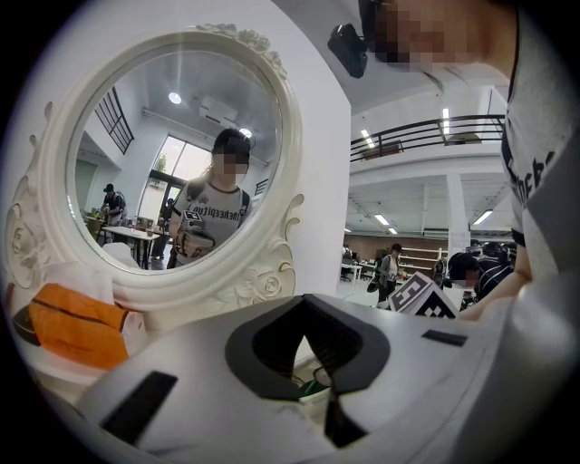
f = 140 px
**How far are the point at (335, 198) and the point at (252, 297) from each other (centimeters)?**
42.5

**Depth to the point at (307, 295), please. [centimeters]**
10.2

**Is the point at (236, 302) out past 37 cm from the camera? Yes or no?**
no

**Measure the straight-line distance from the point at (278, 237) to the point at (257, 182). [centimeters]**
12.9

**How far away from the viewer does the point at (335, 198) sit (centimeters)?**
49.3

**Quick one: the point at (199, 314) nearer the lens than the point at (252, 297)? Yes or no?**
yes

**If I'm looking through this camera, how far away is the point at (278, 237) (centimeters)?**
30.3

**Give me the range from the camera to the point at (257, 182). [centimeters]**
27.4

